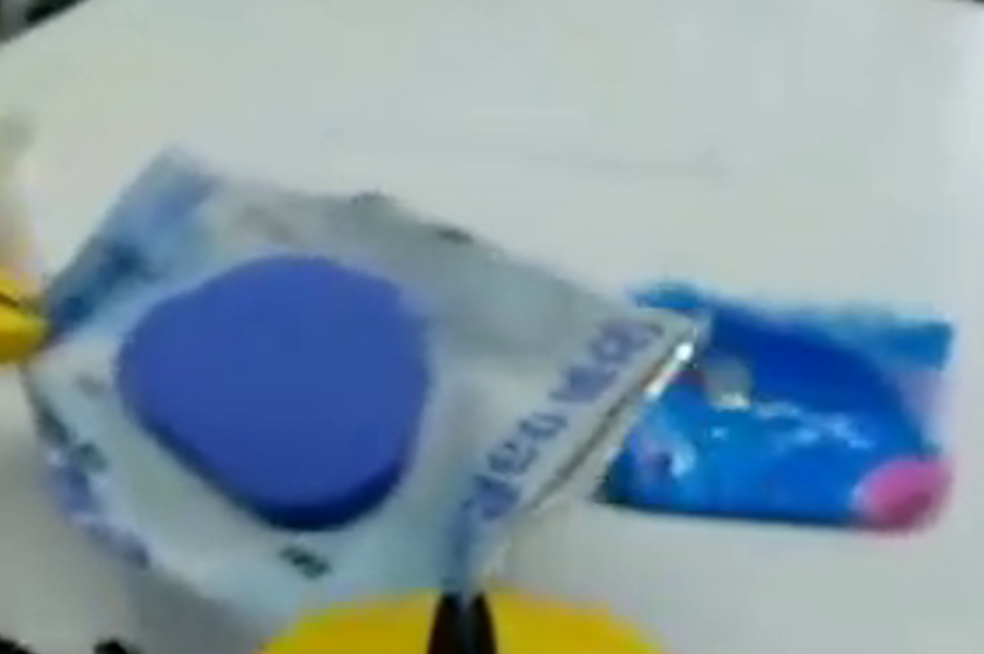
What's the blue lid at (278, 375)'s width, in centimeters? Leave out the unit.
Answer:
6.8
Please compare the blue lid at (278, 375) and the small blue packet at (800, 417) and say which is nearer to the camera.
Answer:
blue lid
